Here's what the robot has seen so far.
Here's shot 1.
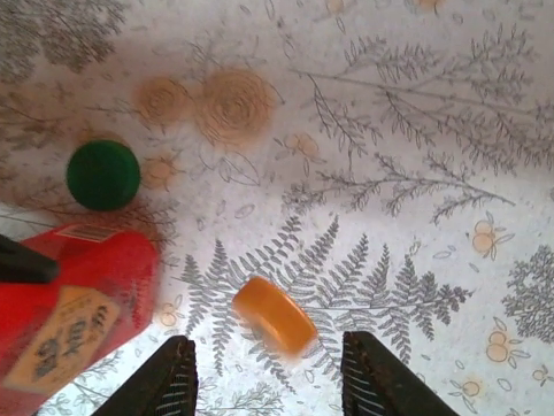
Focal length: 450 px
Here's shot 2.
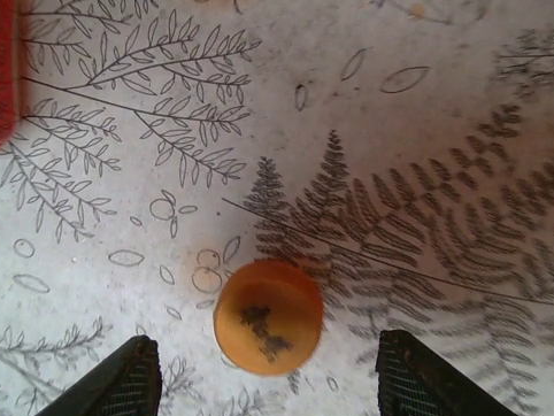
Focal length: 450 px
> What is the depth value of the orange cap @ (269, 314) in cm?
11 cm
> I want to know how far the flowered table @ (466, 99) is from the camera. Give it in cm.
11 cm
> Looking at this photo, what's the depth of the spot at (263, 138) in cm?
12 cm
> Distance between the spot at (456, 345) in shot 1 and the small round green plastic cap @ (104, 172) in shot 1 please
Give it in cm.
22 cm
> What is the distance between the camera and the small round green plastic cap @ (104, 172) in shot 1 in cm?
25 cm
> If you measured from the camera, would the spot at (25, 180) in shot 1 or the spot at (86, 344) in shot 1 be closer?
the spot at (86, 344) in shot 1
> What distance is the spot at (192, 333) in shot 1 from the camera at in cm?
25 cm
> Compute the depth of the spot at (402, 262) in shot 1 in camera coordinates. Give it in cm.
24 cm
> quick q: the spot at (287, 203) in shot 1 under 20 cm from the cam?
no
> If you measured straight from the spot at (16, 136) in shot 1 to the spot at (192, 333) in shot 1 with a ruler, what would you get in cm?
15 cm
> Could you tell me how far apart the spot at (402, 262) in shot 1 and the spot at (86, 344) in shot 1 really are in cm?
16 cm
